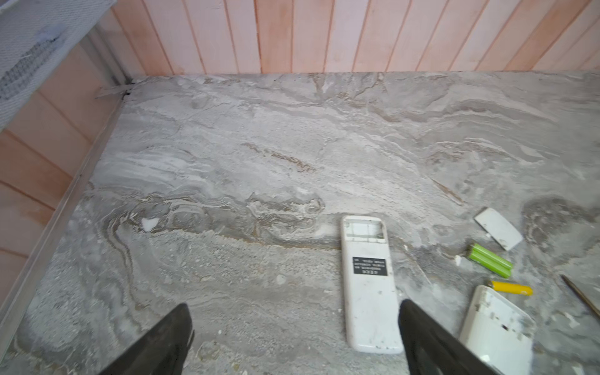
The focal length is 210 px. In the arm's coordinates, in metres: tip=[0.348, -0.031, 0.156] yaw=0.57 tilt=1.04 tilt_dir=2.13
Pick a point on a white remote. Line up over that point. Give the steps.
White remote: at (369, 285)
Spot straight below the gripper: (289, 329)
Offset right in the picture ≈ 0.085 m
Offset up in the picture ≈ 0.035 m
Picture right, in the arm's axes = (cos(yaw), sin(yaw)) = (cos(0.57), sin(0.57)) = (0.842, 0.540)
Picture up, in the arm's axes = (-sin(yaw), cos(yaw)) = (-0.540, 0.842)
Move = offset right × picture right + offset up × picture up = 0.085 × (0.842, 0.540) + 0.035 × (-0.540, 0.842) = (0.053, 0.075) m
Target = tip + move = (0.348, -0.031) + (0.053, 0.075) = (0.401, 0.044) m
Distance to move = √(0.053² + 0.075²) = 0.092 m
Already lined up (within 0.02 m)? 0.092 ≥ 0.02, so no
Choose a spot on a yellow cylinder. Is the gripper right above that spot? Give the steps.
Yellow cylinder: at (501, 287)
Spot straight below the gripper: (289, 329)
Offset right in the picture ≈ 0.238 m
Offset up in the picture ≈ 0.035 m
Picture right, in the arm's axes = (cos(yaw), sin(yaw)) = (cos(0.57), sin(0.57)) = (0.842, 0.540)
Picture up, in the arm's axes = (-sin(yaw), cos(yaw)) = (-0.540, 0.842)
Move = offset right × picture right + offset up × picture up = 0.238 × (0.842, 0.540) + 0.035 × (-0.540, 0.842) = (0.181, 0.158) m
Target = tip + move = (0.348, -0.031) + (0.181, 0.158) = (0.529, 0.127) m
Distance to move = √(0.181² + 0.158²) = 0.240 m
Lined up (within 0.02 m)? 0.240 ≥ 0.02, so no
